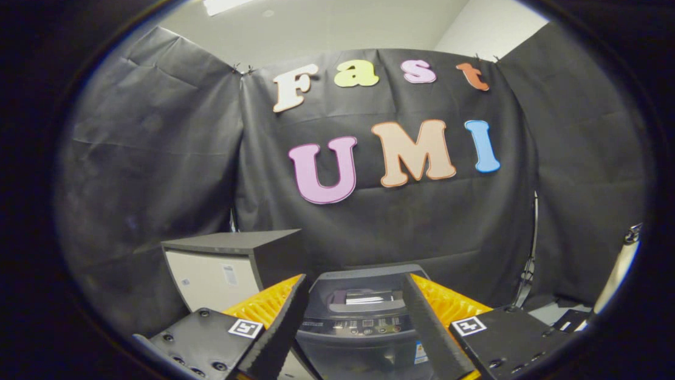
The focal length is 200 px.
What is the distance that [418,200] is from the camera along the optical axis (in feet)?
2.587

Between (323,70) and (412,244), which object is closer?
(412,244)

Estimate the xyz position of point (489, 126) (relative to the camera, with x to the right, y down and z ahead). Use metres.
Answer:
(0.788, -0.406, 0.773)

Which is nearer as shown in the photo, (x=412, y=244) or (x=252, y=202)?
(x=412, y=244)

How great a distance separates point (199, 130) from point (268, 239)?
0.679 m

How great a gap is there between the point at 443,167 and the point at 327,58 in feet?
3.151

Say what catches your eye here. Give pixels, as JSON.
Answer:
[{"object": "washing machine", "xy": [360, 331]}]

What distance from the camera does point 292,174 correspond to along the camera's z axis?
886mm

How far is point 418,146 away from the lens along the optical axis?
803mm

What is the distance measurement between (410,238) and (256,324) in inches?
32.03

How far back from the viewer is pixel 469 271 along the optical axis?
718 millimetres

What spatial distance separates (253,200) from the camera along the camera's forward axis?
34.55 inches

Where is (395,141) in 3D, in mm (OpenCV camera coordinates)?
(246, -242, 818)

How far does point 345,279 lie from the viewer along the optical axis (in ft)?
1.938

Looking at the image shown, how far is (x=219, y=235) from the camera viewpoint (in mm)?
646

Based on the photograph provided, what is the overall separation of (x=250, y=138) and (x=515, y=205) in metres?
1.397

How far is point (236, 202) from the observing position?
0.884m
